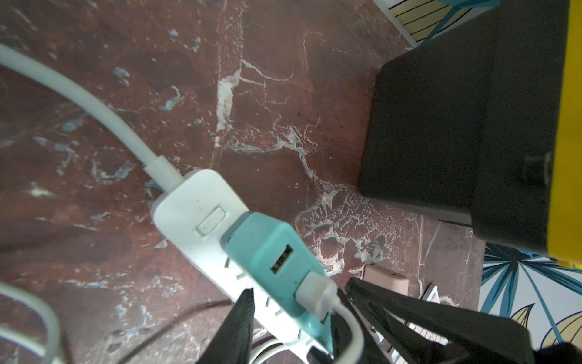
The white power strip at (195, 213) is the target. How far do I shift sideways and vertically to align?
2.0 in to the left / 0.9 in up.

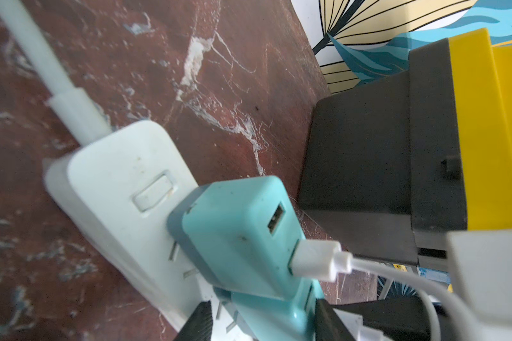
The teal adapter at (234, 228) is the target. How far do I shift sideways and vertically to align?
0.3 in to the left / 1.9 in up.

